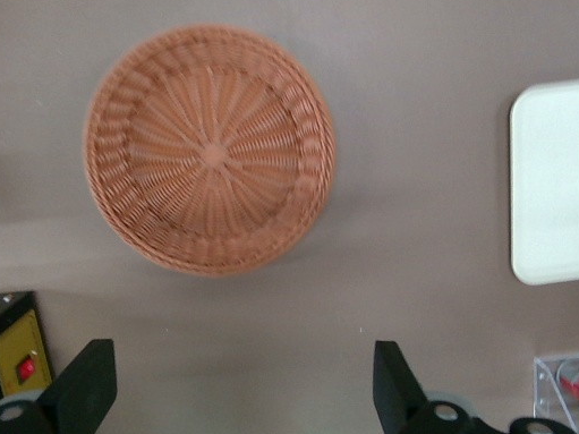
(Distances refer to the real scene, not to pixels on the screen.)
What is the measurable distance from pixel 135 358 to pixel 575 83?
0.700 m

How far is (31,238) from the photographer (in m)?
0.584

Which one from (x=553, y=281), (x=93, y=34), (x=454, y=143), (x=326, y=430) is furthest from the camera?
(x=326, y=430)

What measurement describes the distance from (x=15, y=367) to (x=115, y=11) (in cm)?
45.8

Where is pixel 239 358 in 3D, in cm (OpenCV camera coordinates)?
(-7.2, 20.4, 63.6)

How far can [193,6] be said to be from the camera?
0.525m

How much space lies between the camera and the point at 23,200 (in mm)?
572

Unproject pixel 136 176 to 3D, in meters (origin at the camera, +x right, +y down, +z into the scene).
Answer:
(-0.196, -0.052, 0.556)

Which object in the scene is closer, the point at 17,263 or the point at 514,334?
the point at 17,263

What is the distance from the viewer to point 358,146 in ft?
1.876

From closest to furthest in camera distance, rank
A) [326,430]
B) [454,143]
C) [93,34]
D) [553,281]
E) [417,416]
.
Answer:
[417,416] < [93,34] < [454,143] < [553,281] < [326,430]

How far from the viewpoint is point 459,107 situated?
565 mm

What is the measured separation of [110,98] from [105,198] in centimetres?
11.8

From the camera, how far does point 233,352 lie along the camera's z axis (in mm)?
633

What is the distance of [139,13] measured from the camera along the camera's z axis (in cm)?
52.4

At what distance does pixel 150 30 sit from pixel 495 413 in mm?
727

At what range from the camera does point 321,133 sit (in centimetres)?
51.5

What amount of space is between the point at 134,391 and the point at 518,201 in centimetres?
60.3

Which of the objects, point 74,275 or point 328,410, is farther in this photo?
point 328,410

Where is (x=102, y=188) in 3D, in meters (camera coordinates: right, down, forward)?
(-0.223, -0.034, 0.517)

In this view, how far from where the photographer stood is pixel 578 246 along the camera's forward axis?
24.02 inches

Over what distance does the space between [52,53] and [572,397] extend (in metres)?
0.865

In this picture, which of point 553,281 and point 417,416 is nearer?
point 417,416
